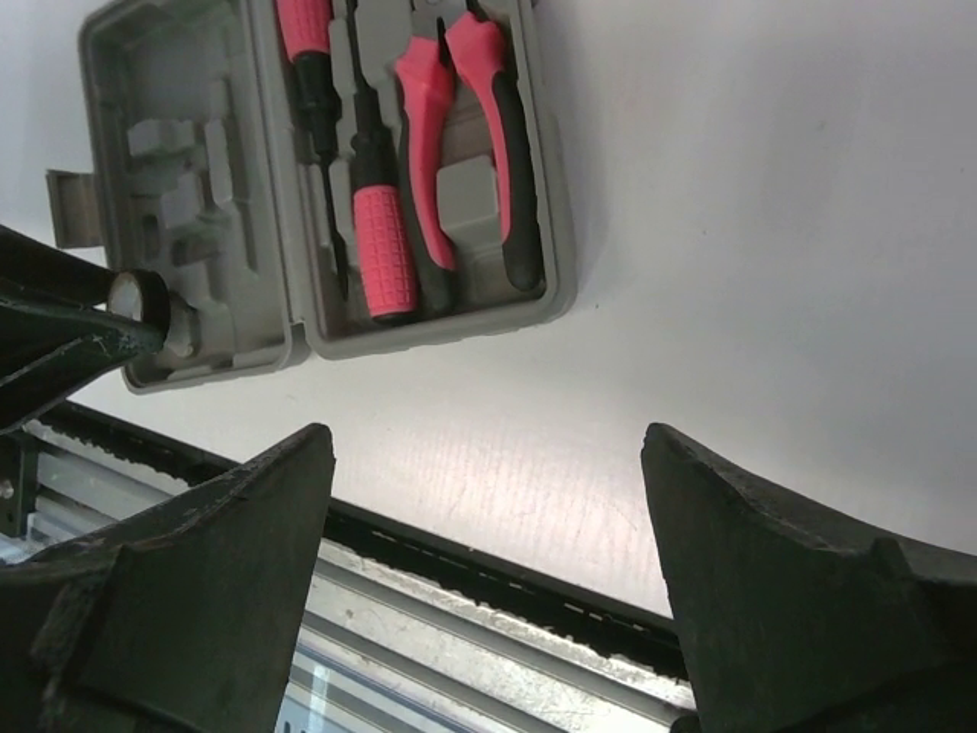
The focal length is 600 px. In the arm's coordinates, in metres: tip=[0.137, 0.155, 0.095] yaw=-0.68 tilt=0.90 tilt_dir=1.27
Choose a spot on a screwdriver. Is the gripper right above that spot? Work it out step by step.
Screwdriver: pixel (385, 258)
Spot straight below the gripper: (584, 392)
Error right in the image: about -0.077 m
Error up in the image: about 0.052 m
Image right, in the arm's axes = (cos(yaw), sin(yaw)) = (cos(-0.68), sin(-0.68)) = (0.778, -0.629)
Image up, in the arm's axes = (-sin(yaw), cos(yaw)) = (0.629, 0.778)
Move = error right * image right + error up * image up = -0.077 * (0.778, -0.629) + 0.052 * (0.629, 0.778) = (-0.027, 0.089) m
New position = tip + move = (0.137, 0.155) + (-0.027, 0.089) = (0.110, 0.244) m
Length of the move = sqrt((-0.027)^2 + 0.089^2) = 0.093 m
Lined up (within 0.02 m)? 0.093 >= 0.02, so no
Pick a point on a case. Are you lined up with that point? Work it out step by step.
Case: pixel (202, 197)
Spot straight below the gripper: (584, 392)
Error right in the image: about -0.193 m
Error up in the image: about 0.089 m
Image right, in the arm's axes = (cos(yaw), sin(yaw)) = (cos(-0.68), sin(-0.68)) = (0.778, -0.629)
Image up, in the arm's axes = (-sin(yaw), cos(yaw)) = (0.629, 0.778)
Move = error right * image right + error up * image up = -0.193 * (0.778, -0.629) + 0.089 * (0.629, 0.778) = (-0.094, 0.191) m
New position = tip + move = (0.137, 0.155) + (-0.094, 0.191) = (0.043, 0.346) m
Length of the move = sqrt((-0.094)^2 + 0.191^2) = 0.213 m
Lined up (within 0.02 m)? 0.213 >= 0.02, so no
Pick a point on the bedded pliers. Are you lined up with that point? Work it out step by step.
Bedded pliers: pixel (455, 37)
Spot straight below the gripper: (584, 392)
Error right in the image: about -0.047 m
Error up in the image: about 0.134 m
Image right, in the arm's axes = (cos(yaw), sin(yaw)) = (cos(-0.68), sin(-0.68)) = (0.778, -0.629)
Image up, in the arm's axes = (-sin(yaw), cos(yaw)) = (0.629, 0.778)
Move = error right * image right + error up * image up = -0.047 * (0.778, -0.629) + 0.134 * (0.629, 0.778) = (0.048, 0.134) m
New position = tip + move = (0.137, 0.155) + (0.048, 0.134) = (0.185, 0.289) m
Length of the move = sqrt(0.048^2 + 0.134^2) = 0.142 m
Lined up (within 0.02 m)? 0.142 >= 0.02, so no
